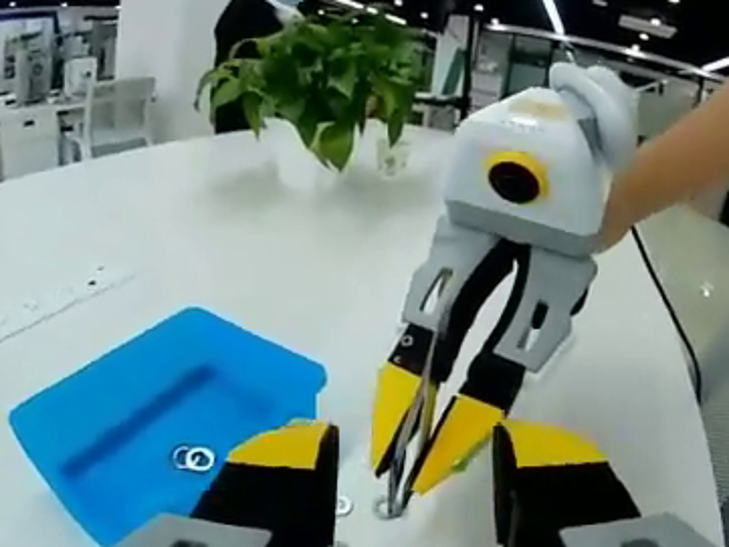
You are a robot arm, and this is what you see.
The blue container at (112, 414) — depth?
Approximately 233 millimeters.

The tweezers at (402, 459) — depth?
Approximately 164 millimeters.

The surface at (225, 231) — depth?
Approximately 554 millimeters.

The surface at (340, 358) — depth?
Approximately 345 millimeters.

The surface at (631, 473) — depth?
Approximately 229 millimeters.

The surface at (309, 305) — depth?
Approximately 412 millimeters.

